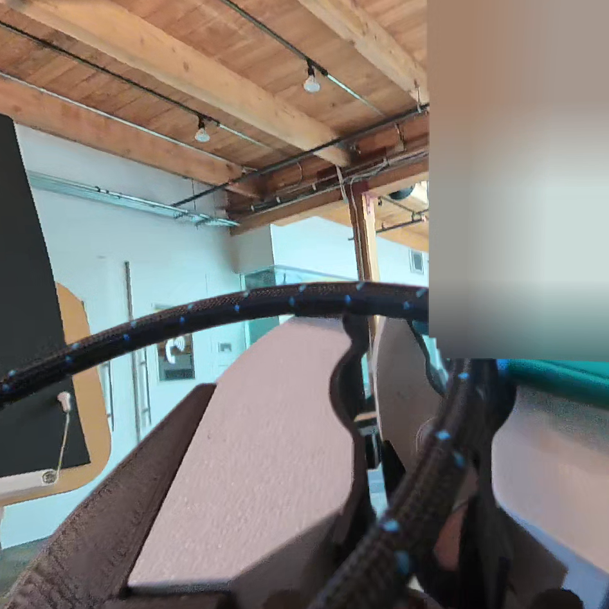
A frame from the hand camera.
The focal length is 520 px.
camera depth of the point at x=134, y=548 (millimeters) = 72
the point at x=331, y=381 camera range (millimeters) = 95
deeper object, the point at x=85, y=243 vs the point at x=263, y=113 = point at x=85, y=243
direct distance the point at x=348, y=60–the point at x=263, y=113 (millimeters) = 832
